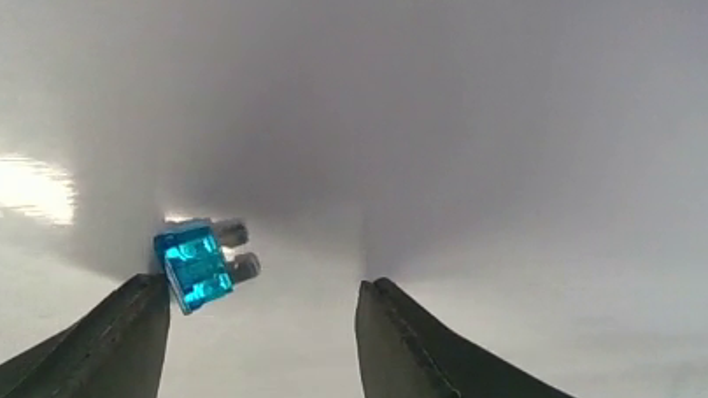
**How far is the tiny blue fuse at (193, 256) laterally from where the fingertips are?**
Measured sideways from the fingers, the position of the tiny blue fuse at (193, 256) is 10 millimeters to the left.

